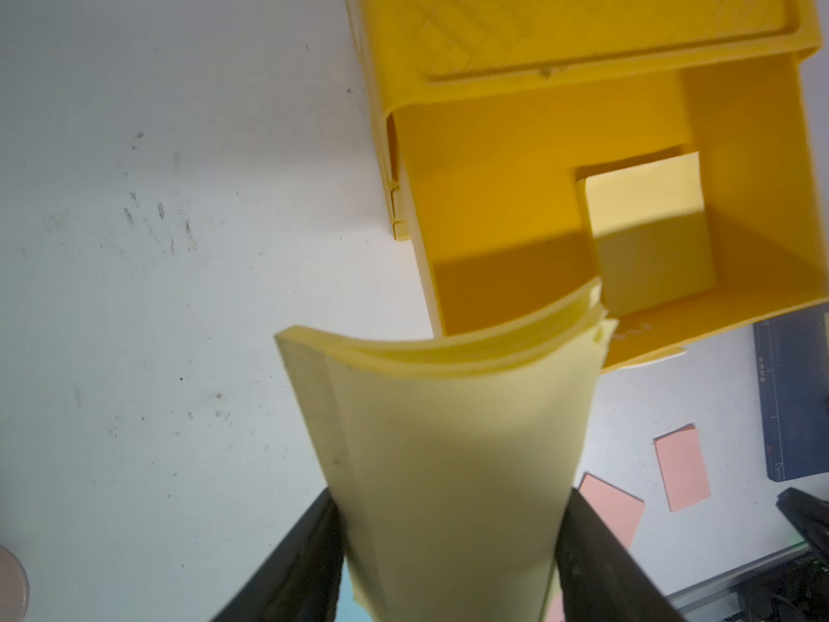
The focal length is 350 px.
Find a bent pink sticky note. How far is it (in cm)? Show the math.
Position in the image: (677, 448)
Edge pixels: (674, 431), (691, 504)
Size in pixels = √((691 - 674)² + (504 - 431)²) = 75 px
True size ≈ 7.9 cm
Distance = focal length × true size / size in pixels = 350 × 7.9 / 75 = 36.9 cm
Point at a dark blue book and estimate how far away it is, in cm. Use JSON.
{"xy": [805, 342], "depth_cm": 40.3}
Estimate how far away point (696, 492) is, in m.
0.385
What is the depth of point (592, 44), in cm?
13.2
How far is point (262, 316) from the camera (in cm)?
31.7
